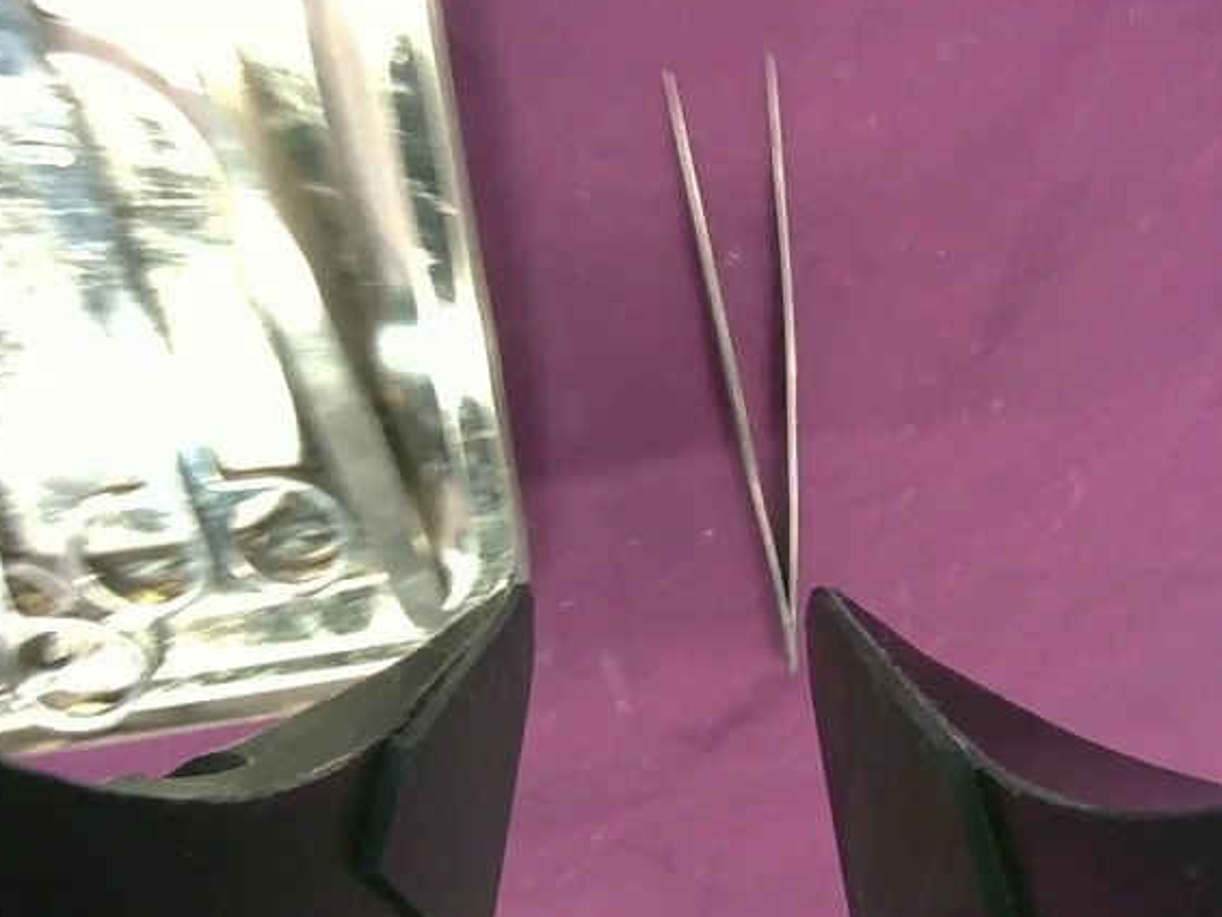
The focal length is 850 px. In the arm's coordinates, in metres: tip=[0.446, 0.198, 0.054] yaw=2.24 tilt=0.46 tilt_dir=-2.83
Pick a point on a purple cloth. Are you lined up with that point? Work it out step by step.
Purple cloth: at (1071, 189)
Going straight down, the gripper lands at: (640, 514)
Error right in the image ≈ 0.086 m
Error up in the image ≈ 0.065 m
Image right, in the arm's axes = (cos(yaw), sin(yaw)) = (cos(2.24), sin(2.24)) = (-0.620, 0.784)
Image up, in the arm's axes = (-sin(yaw), cos(yaw)) = (-0.784, -0.620)
Move = error right × image right + error up × image up = 0.086 × (-0.620, 0.784) + 0.065 × (-0.784, -0.620) = (-0.104, 0.027) m
Target = tip + move = (0.446, 0.198) + (-0.104, 0.027) = (0.342, 0.225) m
Length of the move = √((-0.104)² + 0.027²) = 0.107 m
Lined up (within 0.02 m)? 0.107 ≥ 0.02, so no
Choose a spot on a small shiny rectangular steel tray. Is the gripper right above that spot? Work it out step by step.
Small shiny rectangular steel tray: at (243, 472)
Going straight down, the gripper lands at: (640, 514)
Error right in the image ≈ -0.075 m
Error up in the image ≈ 0.018 m
Image right, in the arm's axes = (cos(yaw), sin(yaw)) = (cos(2.24), sin(2.24)) = (-0.620, 0.784)
Image up, in the arm's axes = (-sin(yaw), cos(yaw)) = (-0.784, -0.620)
Move = error right × image right + error up × image up = -0.075 × (-0.620, 0.784) + 0.018 × (-0.784, -0.620) = (0.032, -0.070) m
Target = tip + move = (0.446, 0.198) + (0.032, -0.070) = (0.478, 0.128) m
Length of the move = √(0.032² + (-0.070)²) = 0.077 m
Lined up (within 0.02 m)? 0.077 ≥ 0.02, so no
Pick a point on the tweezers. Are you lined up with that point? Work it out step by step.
Tweezers: at (781, 563)
Going straight down, the gripper lands at: (640, 514)
Error right in the image ≈ 0.033 m
Error up in the image ≈ -0.016 m
Image right, in the arm's axes = (cos(yaw), sin(yaw)) = (cos(2.24), sin(2.24)) = (-0.620, 0.784)
Image up, in the arm's axes = (-sin(yaw), cos(yaw)) = (-0.784, -0.620)
Move = error right × image right + error up × image up = 0.033 × (-0.620, 0.784) + (-0.016) × (-0.784, -0.620) = (-0.008, 0.036) m
Target = tip + move = (0.446, 0.198) + (-0.008, 0.036) = (0.438, 0.234) m
Length of the move = √((-0.008)² + 0.036²) = 0.037 m
Lined up (within 0.02 m)? 0.037 ≥ 0.02, so no
